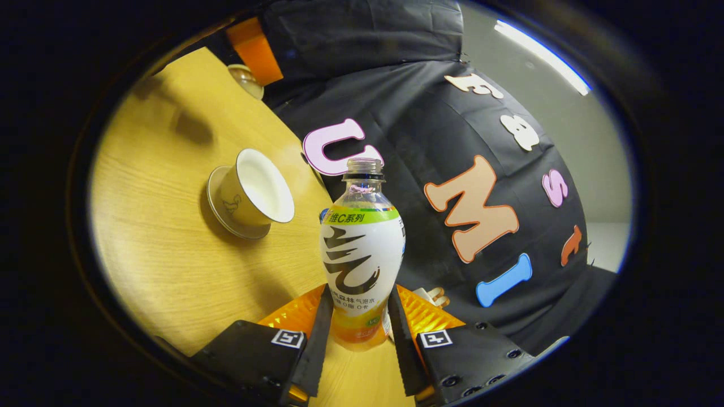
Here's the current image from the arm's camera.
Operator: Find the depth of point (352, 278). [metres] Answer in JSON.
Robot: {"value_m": 0.095}
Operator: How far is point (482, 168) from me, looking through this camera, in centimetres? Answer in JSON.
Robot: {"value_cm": 62.2}
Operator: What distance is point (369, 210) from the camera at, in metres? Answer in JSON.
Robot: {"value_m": 0.100}
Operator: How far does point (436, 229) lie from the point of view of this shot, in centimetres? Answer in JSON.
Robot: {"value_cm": 63.1}
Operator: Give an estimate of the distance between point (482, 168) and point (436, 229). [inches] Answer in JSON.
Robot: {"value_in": 14.0}
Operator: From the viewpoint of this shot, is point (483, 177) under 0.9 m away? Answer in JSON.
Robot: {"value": true}
